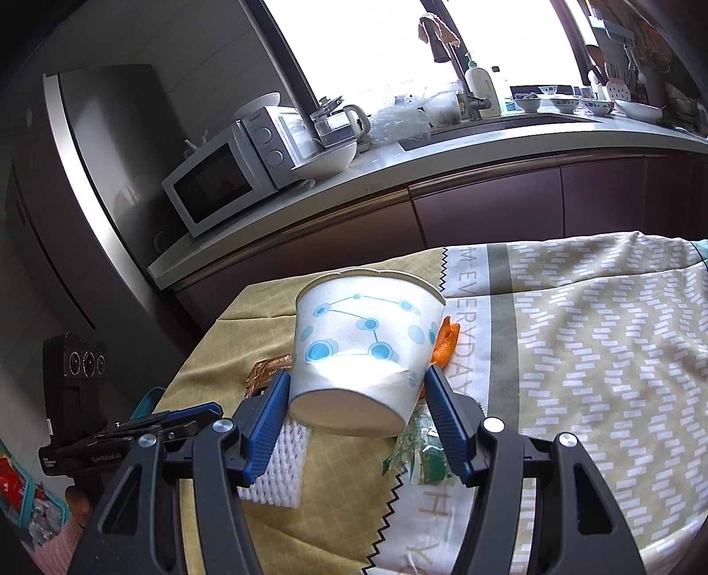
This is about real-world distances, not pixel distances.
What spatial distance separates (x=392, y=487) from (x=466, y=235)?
1.623ft

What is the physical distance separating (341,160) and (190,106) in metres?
0.855

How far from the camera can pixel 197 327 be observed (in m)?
0.802

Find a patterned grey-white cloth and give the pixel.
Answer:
(597,354)

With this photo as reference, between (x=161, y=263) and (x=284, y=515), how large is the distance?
818 millimetres

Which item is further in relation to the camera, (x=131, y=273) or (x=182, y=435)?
(x=131, y=273)

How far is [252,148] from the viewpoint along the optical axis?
0.603 meters

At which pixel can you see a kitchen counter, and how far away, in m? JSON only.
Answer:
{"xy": [442, 150], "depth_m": 0.428}

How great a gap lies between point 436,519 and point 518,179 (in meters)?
0.553

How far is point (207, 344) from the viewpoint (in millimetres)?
371

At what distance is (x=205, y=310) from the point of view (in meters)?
0.721

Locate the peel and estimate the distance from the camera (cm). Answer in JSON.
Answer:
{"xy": [444, 345], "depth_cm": 19.9}

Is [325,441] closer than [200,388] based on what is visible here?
Yes

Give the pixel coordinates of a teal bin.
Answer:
[26, 500]

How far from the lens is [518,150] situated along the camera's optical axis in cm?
38.6

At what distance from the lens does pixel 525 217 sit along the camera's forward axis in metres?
0.466

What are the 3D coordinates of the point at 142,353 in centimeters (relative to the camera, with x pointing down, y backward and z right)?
(17.1, -76.4, -78.7)

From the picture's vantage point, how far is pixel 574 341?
15.9 cm

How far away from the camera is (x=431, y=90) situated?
0.683 metres

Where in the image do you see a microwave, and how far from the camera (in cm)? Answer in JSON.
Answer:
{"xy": [221, 181], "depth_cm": 66.6}

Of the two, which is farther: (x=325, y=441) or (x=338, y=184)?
(x=338, y=184)

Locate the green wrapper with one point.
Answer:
(421, 455)

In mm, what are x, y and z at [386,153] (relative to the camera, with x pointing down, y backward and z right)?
(-388, -608, 75)
